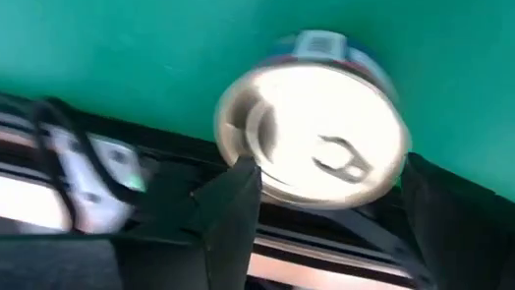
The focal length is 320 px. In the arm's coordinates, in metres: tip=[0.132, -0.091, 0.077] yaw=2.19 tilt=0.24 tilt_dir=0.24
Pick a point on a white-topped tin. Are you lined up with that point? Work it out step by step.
White-topped tin: at (313, 148)
Where the gripper would land: (331, 115)
Error right in the picture ≈ -0.008 m
Error up in the picture ≈ -0.019 m
Picture right, in the arm's axes = (cos(yaw), sin(yaw)) = (cos(2.19), sin(2.19)) = (-0.580, 0.814)
Picture up, in the arm's axes = (-sin(yaw), cos(yaw)) = (-0.814, -0.580)
Move = error right · picture right + error up · picture up = -0.008 · (-0.580, 0.814) + (-0.019) · (-0.814, -0.580) = (0.020, 0.005) m
Target = tip + move = (0.132, -0.091) + (0.020, 0.005) = (0.152, -0.086) m
Length of the move = √(0.020² + 0.005²) = 0.021 m
Lined up (within 0.02 m)? 0.021 ≥ 0.02, so no
